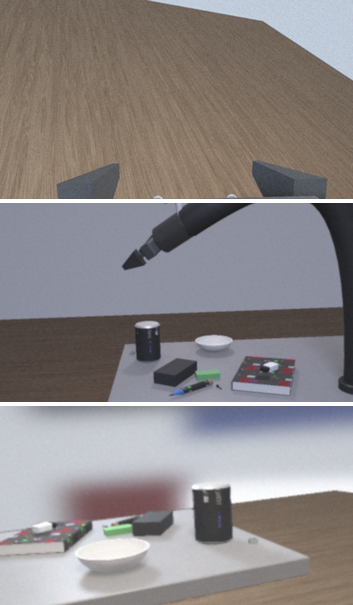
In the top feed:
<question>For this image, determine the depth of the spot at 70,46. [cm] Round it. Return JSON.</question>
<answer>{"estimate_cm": 234}</answer>
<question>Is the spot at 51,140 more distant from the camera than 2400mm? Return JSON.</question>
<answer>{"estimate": false}</answer>
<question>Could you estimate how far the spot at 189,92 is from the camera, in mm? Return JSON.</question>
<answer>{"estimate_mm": 2265}</answer>
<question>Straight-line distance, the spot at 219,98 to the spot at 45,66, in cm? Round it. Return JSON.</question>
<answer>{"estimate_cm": 168}</answer>
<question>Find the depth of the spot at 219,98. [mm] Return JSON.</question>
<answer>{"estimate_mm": 2340}</answer>
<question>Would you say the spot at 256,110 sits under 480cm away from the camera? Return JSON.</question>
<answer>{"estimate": true}</answer>
